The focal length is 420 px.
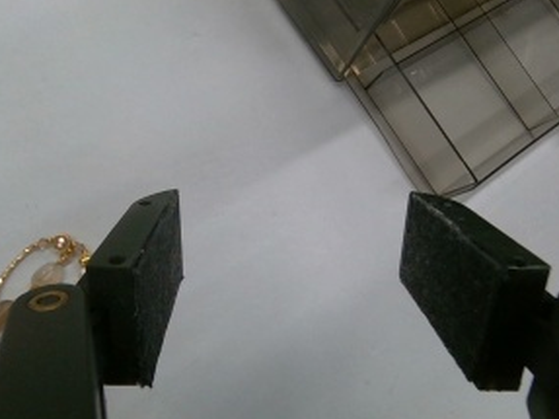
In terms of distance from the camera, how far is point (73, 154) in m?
0.175

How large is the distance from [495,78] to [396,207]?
3.87 inches

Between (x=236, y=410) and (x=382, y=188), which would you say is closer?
(x=236, y=410)

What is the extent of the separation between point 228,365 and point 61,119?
0.127m

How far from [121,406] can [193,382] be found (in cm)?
2.9

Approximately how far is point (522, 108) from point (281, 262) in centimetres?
16.1

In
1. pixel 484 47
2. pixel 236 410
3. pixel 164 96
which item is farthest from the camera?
pixel 484 47

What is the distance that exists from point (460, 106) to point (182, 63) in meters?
0.144

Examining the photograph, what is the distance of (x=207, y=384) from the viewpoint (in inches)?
6.60

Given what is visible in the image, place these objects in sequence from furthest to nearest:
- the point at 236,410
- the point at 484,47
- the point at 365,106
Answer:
the point at 484,47
the point at 365,106
the point at 236,410

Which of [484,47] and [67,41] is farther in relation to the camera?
[484,47]

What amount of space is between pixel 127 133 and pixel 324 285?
0.361ft

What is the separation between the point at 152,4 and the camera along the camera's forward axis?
203 mm

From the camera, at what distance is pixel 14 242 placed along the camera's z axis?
0.161 metres

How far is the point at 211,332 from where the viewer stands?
0.566ft

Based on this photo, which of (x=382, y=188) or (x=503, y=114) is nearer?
(x=382, y=188)

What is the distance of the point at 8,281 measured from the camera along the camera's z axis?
6.20 inches

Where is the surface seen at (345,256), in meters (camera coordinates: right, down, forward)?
(0.030, 0.021, 0.195)

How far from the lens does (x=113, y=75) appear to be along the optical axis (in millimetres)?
189

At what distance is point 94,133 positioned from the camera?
0.180m

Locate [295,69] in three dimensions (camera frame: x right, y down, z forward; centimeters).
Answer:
(0.7, -7.0, 21.2)

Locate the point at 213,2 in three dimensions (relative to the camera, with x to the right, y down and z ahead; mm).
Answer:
(-34, -104, 211)

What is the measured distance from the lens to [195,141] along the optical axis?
19.0cm
